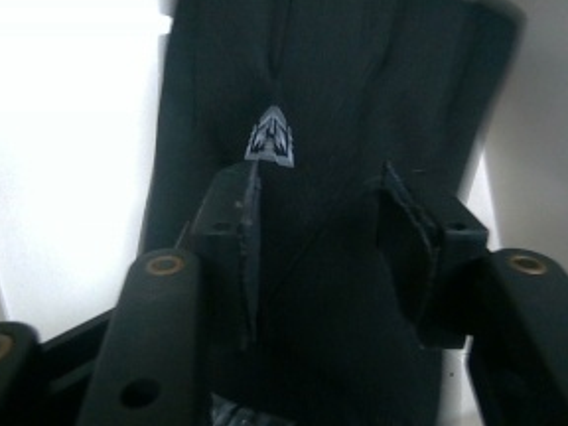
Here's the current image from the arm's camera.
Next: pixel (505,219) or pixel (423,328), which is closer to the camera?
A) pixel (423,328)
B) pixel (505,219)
A
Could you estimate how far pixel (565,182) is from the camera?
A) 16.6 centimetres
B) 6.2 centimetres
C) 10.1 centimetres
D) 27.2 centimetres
A
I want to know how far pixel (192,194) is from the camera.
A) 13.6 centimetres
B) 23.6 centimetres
A
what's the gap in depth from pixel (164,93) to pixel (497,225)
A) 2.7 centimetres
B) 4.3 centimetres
A
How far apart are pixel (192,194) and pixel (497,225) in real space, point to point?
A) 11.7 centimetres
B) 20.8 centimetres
A
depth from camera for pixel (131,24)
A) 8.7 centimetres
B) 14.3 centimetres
B
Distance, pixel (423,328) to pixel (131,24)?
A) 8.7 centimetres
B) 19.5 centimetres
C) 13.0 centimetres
C
